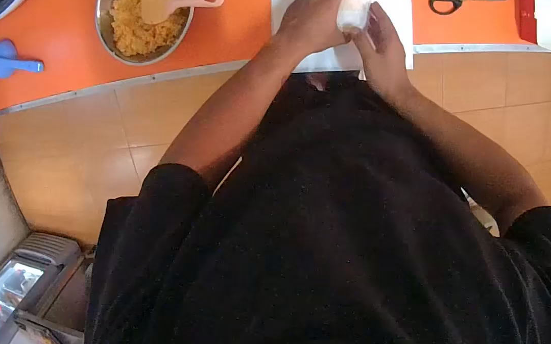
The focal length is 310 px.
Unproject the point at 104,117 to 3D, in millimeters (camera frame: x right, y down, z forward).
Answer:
(-861, -245, 1385)

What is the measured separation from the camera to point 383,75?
400 millimetres

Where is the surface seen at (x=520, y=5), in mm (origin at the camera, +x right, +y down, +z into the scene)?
(501, -320, 424)

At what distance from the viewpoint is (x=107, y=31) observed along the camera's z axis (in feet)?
1.509

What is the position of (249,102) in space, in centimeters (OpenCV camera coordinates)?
(-3.2, -8.5, 38.1)

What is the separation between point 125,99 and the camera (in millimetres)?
1319

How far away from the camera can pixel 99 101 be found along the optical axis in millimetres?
1357

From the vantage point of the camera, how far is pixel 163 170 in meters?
0.349

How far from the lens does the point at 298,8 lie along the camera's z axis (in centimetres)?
41.1

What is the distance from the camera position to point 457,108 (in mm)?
1293

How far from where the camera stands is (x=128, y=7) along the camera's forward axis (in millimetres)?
465

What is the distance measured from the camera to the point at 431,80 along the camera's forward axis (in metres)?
1.298
